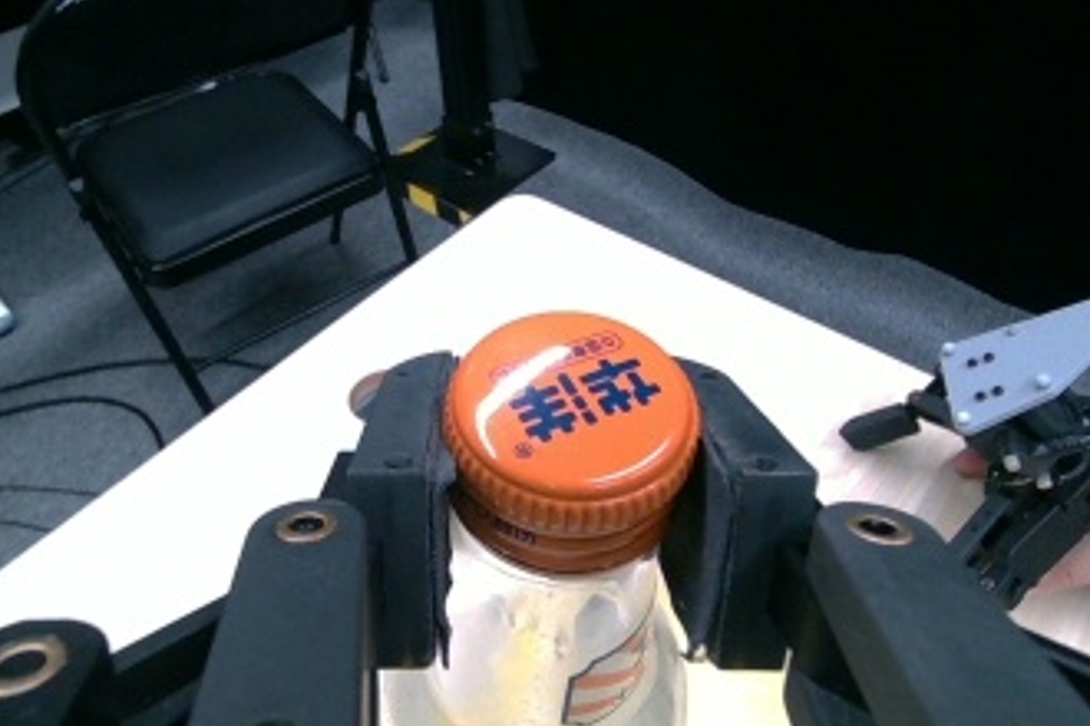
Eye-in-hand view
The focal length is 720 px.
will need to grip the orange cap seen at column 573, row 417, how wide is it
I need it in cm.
2.9
